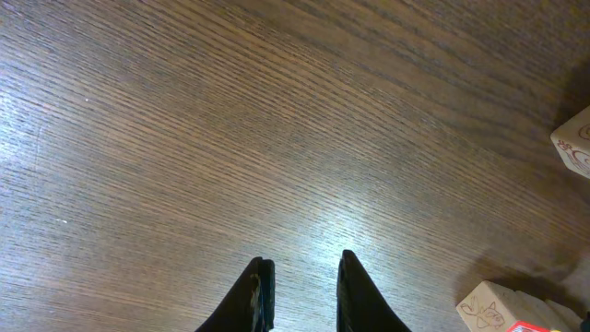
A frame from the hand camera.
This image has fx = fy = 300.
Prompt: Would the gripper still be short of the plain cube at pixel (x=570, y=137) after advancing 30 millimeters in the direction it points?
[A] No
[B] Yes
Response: [B]

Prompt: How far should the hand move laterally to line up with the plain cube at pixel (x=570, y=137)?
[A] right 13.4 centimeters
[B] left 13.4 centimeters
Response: [A]

